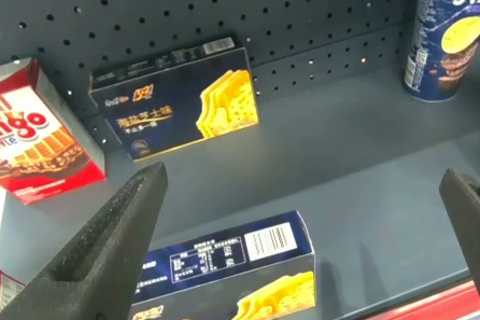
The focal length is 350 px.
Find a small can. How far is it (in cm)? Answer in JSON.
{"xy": [451, 23], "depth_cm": 34.9}
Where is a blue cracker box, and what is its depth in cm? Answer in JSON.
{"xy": [173, 97], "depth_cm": 36.7}
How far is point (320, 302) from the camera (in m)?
0.306
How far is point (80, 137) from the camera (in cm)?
36.7
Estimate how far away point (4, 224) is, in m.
0.388
